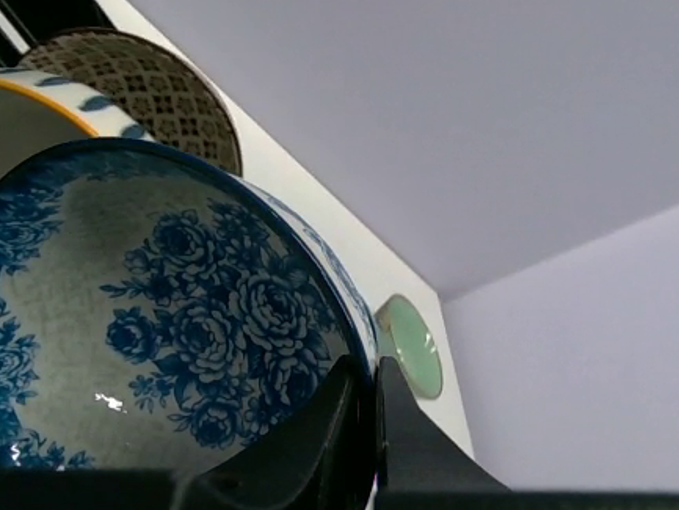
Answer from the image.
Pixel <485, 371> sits 95.2 cm from the camera.
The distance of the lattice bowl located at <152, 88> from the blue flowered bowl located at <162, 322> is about 15.3 cm.
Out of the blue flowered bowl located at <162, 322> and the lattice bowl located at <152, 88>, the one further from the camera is the lattice bowl.
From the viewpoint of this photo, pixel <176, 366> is 18.5 cm away.
